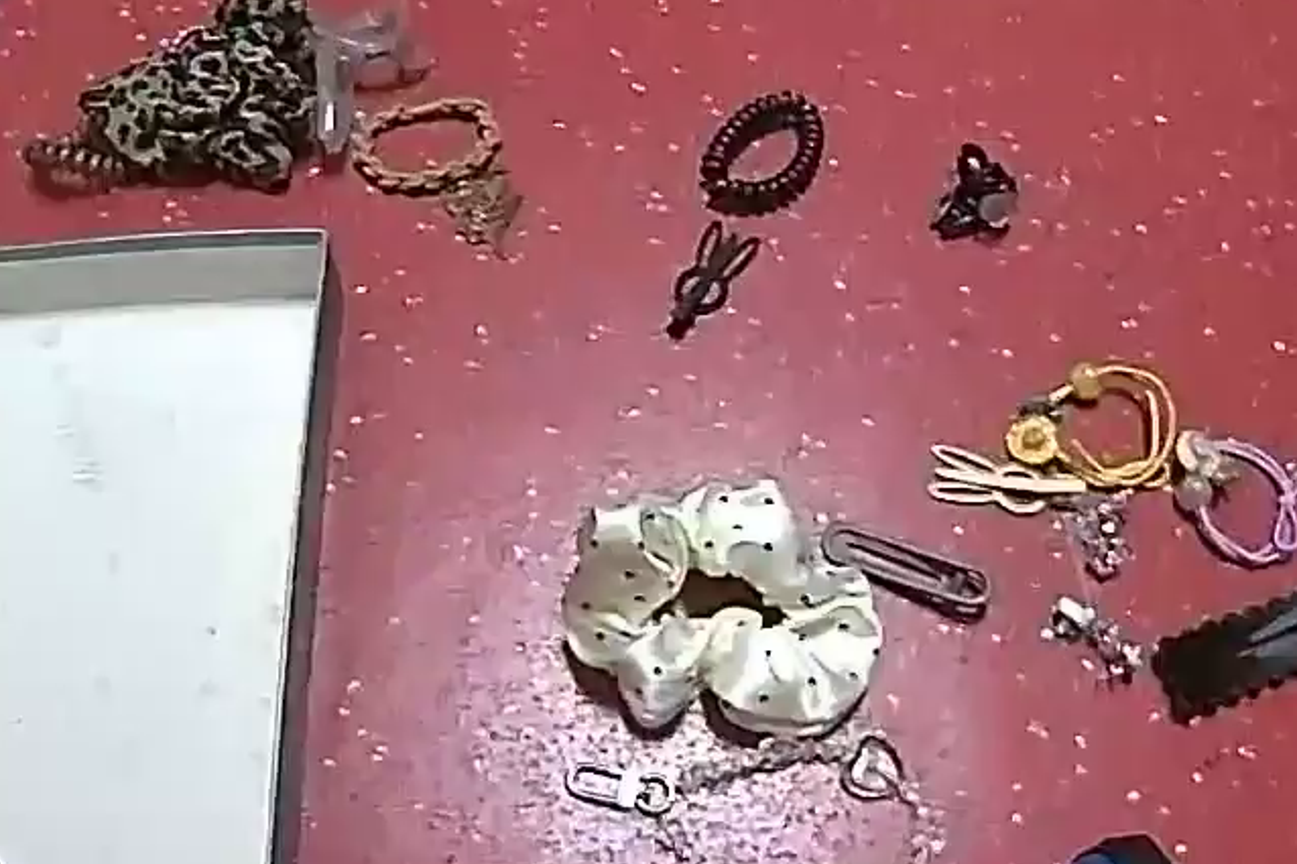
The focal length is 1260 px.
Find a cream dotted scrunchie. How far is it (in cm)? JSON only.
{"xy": [799, 671], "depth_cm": 36.6}
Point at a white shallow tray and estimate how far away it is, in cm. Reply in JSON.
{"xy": [21, 598], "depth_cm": 41.1}
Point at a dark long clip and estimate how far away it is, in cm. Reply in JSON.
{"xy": [720, 259], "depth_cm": 46.3}
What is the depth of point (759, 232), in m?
0.472
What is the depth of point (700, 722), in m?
0.382
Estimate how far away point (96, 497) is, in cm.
42.8
